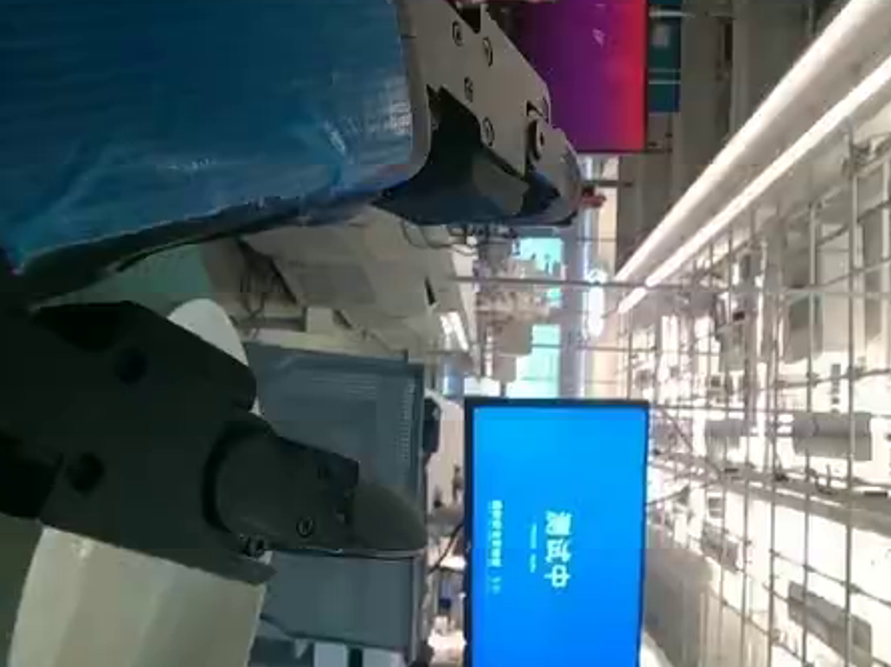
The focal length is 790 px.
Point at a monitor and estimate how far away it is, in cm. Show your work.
Location: (553, 505)
Opposite edges: (467, 542), (643, 545)
Size in pixels = √((643 - 467)² + (545 - 542)²) = 176 px
Real size ≈ 37.3 cm
Distance = focal length · real size / size in pixels = 790 · 37.3 / 176 = 167.4 cm
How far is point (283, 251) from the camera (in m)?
3.151
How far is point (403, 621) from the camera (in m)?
1.244
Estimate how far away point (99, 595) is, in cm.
37.5
